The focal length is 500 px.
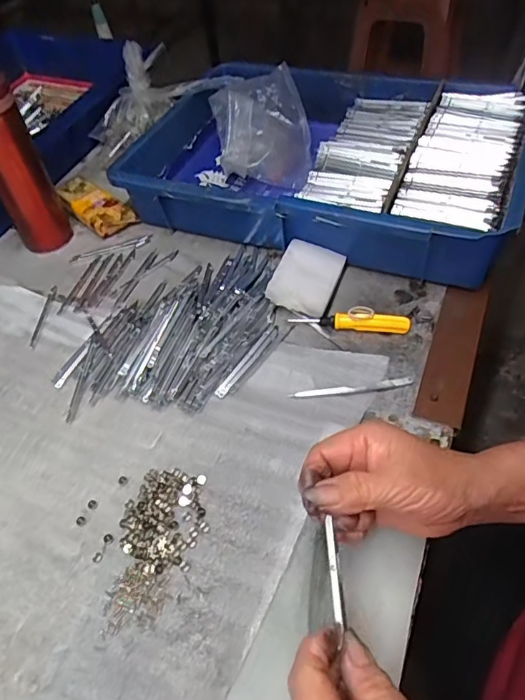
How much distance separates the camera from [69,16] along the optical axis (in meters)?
1.595

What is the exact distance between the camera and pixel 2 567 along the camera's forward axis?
36.9 cm

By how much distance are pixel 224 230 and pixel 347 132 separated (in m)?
0.193

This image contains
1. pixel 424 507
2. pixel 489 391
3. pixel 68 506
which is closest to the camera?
pixel 424 507

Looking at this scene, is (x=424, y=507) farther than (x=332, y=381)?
No

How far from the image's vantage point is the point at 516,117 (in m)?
0.535

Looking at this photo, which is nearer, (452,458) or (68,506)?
(452,458)

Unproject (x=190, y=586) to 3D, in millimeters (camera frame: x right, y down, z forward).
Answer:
(-50, 165, 351)

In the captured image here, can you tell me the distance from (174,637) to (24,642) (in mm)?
103

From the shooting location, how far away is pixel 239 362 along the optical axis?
0.464m

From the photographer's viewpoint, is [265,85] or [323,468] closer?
[323,468]

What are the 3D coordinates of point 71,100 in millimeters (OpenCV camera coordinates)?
(-295, -384, 776)

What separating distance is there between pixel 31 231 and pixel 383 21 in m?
1.267

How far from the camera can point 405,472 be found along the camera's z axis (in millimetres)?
286

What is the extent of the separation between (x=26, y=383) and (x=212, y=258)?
230 mm

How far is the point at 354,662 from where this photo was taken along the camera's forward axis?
25.9 centimetres

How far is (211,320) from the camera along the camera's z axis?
480mm

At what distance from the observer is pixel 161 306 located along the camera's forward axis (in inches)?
19.56

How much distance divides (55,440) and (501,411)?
3.200ft

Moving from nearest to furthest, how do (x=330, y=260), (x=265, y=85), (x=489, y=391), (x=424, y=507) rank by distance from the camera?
(x=424, y=507), (x=330, y=260), (x=265, y=85), (x=489, y=391)

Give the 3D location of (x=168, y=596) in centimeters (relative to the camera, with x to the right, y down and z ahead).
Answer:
(-6.5, 17.0, 34.8)

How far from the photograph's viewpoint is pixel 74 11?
5.190ft

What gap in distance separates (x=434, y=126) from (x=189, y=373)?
0.372 m
